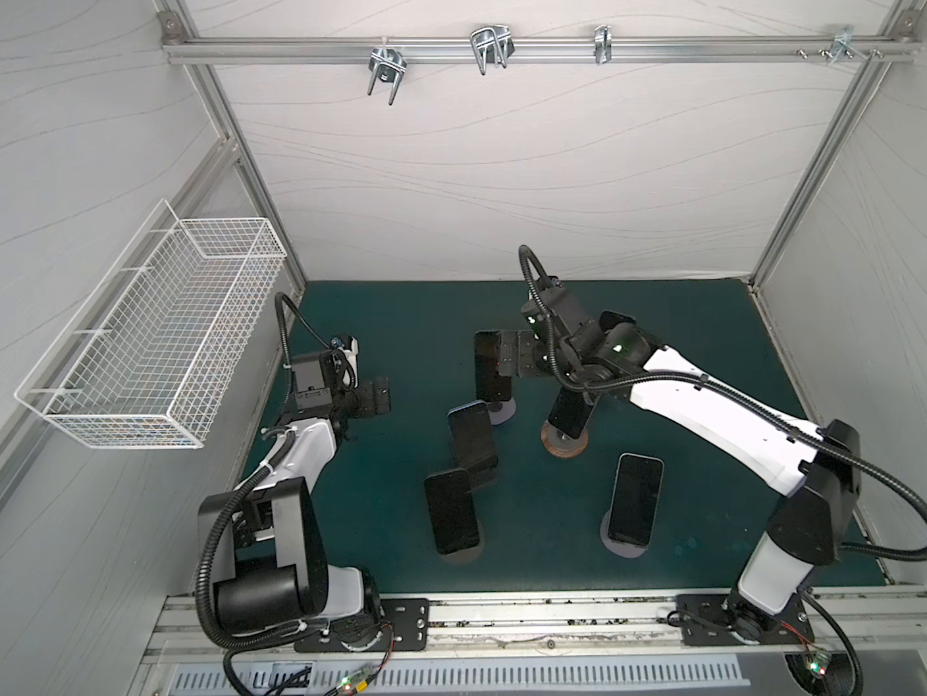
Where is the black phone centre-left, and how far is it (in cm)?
(471, 431), 82.2 cm
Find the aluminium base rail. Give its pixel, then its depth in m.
(825, 624), 0.734 m
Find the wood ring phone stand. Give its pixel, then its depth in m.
(559, 444), 0.950 m
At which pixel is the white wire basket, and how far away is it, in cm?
(157, 349), 70.4 cm
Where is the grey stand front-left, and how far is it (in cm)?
(461, 557), 80.7 cm
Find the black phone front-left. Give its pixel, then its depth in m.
(453, 513), 0.776 m
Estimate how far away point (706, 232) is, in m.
1.176
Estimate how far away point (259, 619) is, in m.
0.426
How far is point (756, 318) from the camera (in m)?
1.189
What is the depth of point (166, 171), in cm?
79.4
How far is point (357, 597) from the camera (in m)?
0.637
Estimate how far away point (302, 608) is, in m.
0.431
